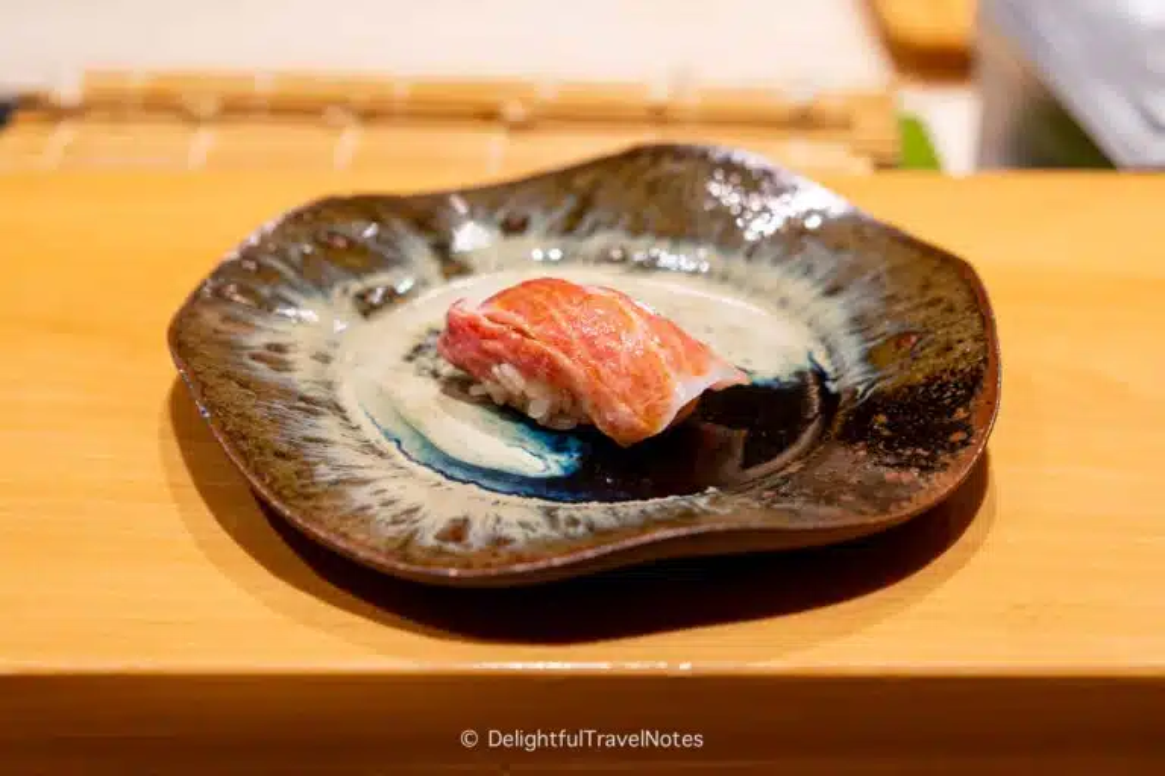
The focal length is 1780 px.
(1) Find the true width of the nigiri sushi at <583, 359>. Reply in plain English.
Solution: To grasp the nigiri sushi at <583, 359>, the gripper must open about 3.1 centimeters.
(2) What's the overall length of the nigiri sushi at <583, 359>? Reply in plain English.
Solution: Taking its longest dimension, the nigiri sushi at <583, 359> measures about 6.6 centimeters.
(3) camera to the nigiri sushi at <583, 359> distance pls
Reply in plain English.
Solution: Looking through the camera, the nigiri sushi at <583, 359> is about 38.5 centimeters away.
